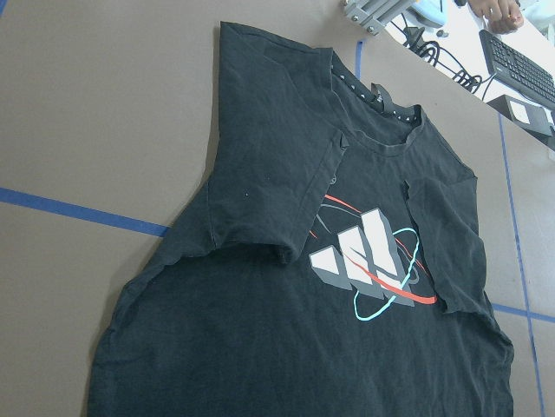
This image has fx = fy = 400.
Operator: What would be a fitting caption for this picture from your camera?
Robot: A dark T-shirt lies on a taped table with its sleeves folded inward.
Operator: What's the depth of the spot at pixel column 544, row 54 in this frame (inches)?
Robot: 55.5 inches
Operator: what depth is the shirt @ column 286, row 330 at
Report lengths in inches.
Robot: 15.2 inches
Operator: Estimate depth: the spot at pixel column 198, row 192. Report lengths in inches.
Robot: 14.8 inches
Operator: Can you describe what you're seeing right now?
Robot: I see a dark shirt spread on a beige surface marked with blue tape, with its sleeves folded in over the front, and a black keyboard, some cables and part of a person's hand near the top right.
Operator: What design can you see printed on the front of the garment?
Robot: It has a logo of three slanted white bars with red and light-blue curved lines swirling around it.
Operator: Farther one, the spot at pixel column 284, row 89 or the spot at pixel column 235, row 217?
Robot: the spot at pixel column 284, row 89
